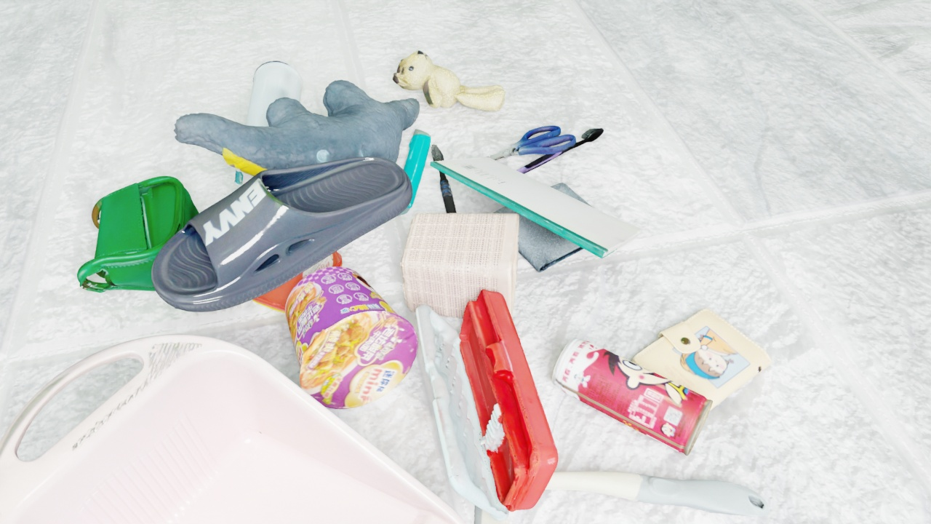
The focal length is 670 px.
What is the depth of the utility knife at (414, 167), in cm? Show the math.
Opposite edges: (423, 130), (402, 214)
True size across the line of sight ≈ 10.9 cm
Apparent size = √((423 − 402)² + (214 − 130)²) = 87 px
Distance from the camera = focal length × true size ÷ apparent size = 670 × 10.9 ÷ 87 = 83.9 cm
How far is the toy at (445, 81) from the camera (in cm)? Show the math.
Opposite edges: (397, 65), (497, 110)
True size across the line of sight ≈ 15.3 cm
Apparent size = √((497 − 397)² + (110 − 65)²) = 110 px
Distance from the camera = focal length × true size ÷ apparent size = 670 × 15.3 ÷ 110 = 93.2 cm
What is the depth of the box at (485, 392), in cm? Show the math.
Opposite edges: (467, 303), (521, 510)
True size across the line of sight ≈ 18.2 cm
Apparent size = √((521 − 467)² + (510 − 303)²) = 214 px
Distance from the camera = focal length × true size ÷ apparent size = 670 × 18.2 ÷ 214 = 57.0 cm
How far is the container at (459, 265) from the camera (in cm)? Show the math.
Opposite edges: (401, 265), (516, 265)
True size across the line of sight ≈ 11.9 cm
Apparent size = 516 − 401 = 115 px
Distance from the camera = focal length × true size ÷ apparent size = 670 × 11.9 ÷ 115 = 69.3 cm
